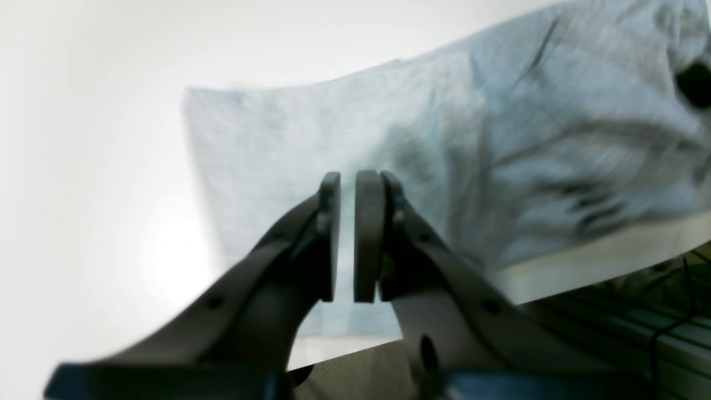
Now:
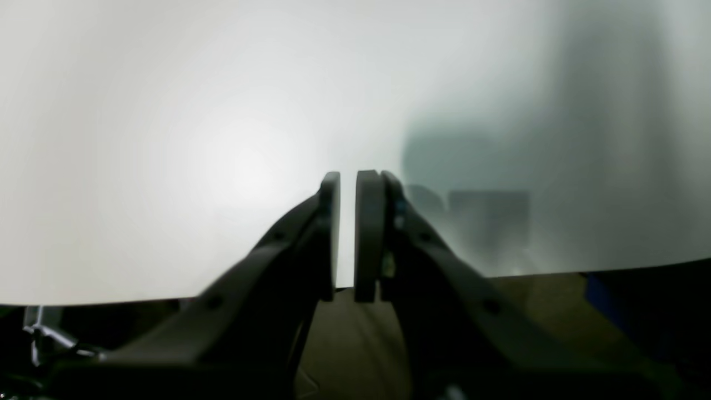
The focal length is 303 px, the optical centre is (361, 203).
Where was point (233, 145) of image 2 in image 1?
[159, 263]
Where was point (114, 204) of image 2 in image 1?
[38, 335]
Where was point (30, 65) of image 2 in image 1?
out of view
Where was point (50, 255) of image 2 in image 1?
out of view
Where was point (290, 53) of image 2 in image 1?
[205, 186]
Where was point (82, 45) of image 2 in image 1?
[17, 196]
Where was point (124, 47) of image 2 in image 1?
[58, 194]
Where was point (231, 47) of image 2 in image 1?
[156, 186]
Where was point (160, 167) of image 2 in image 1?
[88, 292]
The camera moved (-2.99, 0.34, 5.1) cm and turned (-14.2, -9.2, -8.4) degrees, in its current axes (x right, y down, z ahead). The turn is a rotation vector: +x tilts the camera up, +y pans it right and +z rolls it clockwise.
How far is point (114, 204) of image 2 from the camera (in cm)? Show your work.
Match in image 1: (38, 335)
Lens distortion: too large to triangulate
Depth by eye ~ 20.9 cm
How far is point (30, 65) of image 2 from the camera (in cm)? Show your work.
Match in image 1: out of view, so can't triangulate
Depth by eye ~ 18.6 cm
